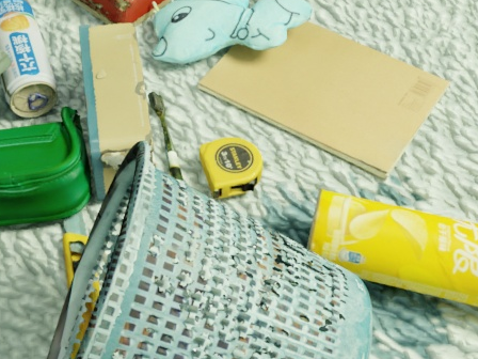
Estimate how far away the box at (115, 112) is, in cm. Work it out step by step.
Endpoints: (89, 25), (101, 199)
Actual span ≈ 16.7 cm
Span in pixels = √((101 - 89)² + (199 - 25)²) = 174 px
Focal length ≈ 980 px
Depth = focal length · actual span / span in pixels = 980 · 16.7 / 174 = 94.1 cm
